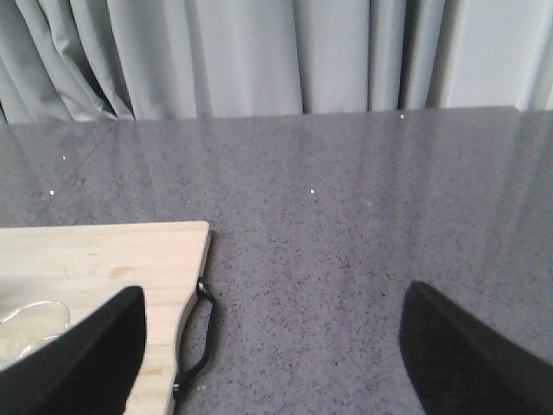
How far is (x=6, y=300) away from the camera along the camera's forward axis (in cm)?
37.4

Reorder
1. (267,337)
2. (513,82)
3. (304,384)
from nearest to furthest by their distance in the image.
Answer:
(304,384)
(267,337)
(513,82)

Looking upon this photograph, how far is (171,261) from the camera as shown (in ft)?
1.327

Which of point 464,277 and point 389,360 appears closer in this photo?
point 389,360

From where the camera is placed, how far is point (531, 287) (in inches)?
14.91

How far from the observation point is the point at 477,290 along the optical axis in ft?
1.240

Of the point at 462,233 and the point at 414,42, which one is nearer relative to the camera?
the point at 462,233

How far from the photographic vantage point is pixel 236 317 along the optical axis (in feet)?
1.197

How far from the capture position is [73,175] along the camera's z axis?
23.00 inches

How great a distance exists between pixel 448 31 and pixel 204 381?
604mm

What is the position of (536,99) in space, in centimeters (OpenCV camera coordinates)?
(41.6, -16.0, 69.3)

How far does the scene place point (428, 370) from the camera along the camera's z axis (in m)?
0.095

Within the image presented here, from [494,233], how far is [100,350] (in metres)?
0.443

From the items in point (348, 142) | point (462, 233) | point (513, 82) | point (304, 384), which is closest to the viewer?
point (304, 384)

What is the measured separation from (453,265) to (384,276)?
6.8 centimetres

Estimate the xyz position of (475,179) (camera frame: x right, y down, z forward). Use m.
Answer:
(0.244, -0.024, 0.530)

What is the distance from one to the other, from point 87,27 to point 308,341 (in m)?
0.570

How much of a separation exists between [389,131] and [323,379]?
43.8 centimetres

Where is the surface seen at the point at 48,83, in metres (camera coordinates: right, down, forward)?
(-0.390, -0.194, 0.721)

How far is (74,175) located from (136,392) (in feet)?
1.257

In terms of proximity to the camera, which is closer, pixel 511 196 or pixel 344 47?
pixel 511 196

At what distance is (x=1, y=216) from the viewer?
51.1 centimetres

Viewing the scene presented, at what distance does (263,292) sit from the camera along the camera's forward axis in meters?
0.388
